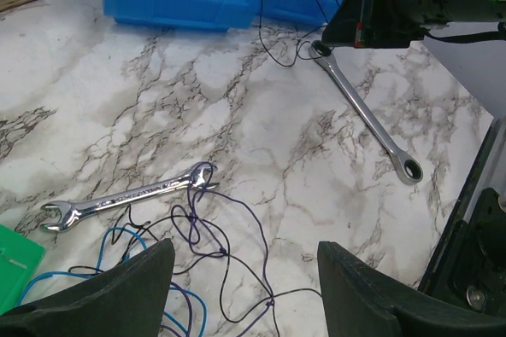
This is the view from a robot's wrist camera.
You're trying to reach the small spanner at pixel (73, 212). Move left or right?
Left, that's it.

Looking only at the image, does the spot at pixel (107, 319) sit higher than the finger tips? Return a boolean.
False.

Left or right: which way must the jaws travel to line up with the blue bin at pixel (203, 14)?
Should be left.

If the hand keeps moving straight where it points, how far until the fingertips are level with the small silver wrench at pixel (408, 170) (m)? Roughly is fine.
Still 0.24 m.

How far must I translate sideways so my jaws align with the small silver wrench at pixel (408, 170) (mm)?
It comes to 201 mm to the right.

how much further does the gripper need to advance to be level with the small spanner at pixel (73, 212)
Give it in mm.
Around 81 mm forward.

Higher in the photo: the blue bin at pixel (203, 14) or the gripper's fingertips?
The blue bin at pixel (203, 14) is higher in the photo.

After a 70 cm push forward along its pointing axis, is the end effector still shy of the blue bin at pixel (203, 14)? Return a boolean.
false

